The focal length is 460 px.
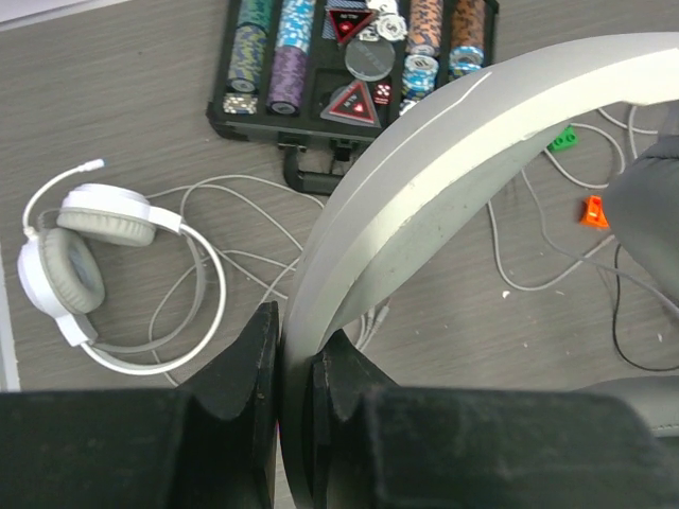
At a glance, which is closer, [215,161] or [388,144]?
[388,144]

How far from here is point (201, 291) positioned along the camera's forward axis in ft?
1.698

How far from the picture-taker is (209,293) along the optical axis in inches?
21.26

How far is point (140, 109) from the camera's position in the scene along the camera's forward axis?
0.576m

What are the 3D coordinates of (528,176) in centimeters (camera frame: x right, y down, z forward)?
(23.6, -9.8, 59.5)

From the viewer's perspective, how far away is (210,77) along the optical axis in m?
0.590

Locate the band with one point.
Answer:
[446,148]

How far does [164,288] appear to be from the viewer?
538 mm

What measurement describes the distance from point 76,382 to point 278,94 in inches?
16.14

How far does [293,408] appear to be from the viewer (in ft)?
0.350

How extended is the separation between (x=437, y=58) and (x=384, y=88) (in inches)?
3.12

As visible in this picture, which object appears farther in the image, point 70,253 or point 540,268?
point 540,268

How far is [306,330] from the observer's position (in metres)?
0.101

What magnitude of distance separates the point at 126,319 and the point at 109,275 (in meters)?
0.059

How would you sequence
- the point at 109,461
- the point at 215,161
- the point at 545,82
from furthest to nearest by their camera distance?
1. the point at 215,161
2. the point at 545,82
3. the point at 109,461

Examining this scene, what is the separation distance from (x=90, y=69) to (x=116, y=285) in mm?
295

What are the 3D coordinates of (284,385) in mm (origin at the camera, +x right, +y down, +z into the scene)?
(-13, 30, 105)

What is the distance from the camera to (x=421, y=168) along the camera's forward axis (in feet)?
0.298
